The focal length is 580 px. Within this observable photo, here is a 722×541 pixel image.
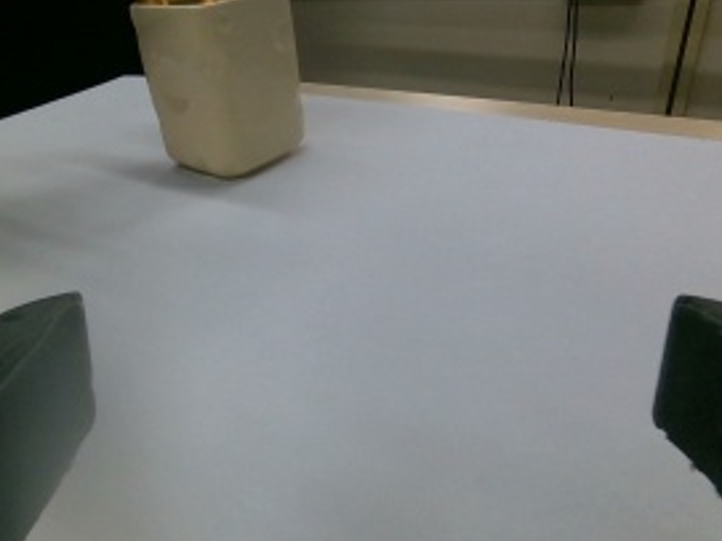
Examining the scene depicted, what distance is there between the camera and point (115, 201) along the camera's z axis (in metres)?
0.365

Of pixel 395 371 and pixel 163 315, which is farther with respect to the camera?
pixel 163 315

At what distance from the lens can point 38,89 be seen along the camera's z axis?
2.622 feet

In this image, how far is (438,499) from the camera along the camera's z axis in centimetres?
17.0

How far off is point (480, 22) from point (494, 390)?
1438 mm

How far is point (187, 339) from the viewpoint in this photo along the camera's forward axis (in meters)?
0.240

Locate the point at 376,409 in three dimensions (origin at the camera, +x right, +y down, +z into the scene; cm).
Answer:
(0.5, 4.8, 20.2)

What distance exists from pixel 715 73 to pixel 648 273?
4.245 feet

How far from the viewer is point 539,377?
0.689ft

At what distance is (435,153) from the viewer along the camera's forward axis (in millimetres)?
392

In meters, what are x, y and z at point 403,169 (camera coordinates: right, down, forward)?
(0.026, -0.065, 0.374)

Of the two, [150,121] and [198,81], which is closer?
[198,81]

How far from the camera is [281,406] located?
0.673ft

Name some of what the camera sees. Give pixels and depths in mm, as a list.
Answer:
- cup (219, 75): 338 mm

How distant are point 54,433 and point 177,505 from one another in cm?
11.0

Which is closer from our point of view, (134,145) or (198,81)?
(198,81)

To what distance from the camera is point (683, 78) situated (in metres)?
1.332

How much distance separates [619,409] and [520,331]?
0.048m
